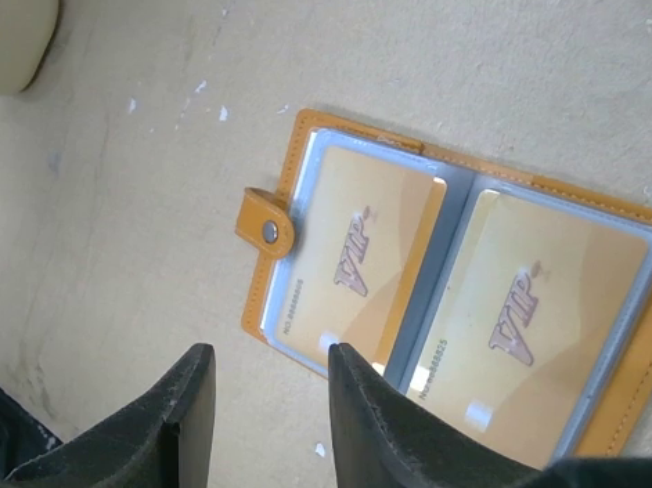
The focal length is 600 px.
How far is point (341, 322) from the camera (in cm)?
24.0
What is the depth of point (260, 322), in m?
0.273
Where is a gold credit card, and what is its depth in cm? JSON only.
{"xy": [548, 263], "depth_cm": 19.1}
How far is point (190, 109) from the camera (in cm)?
30.5
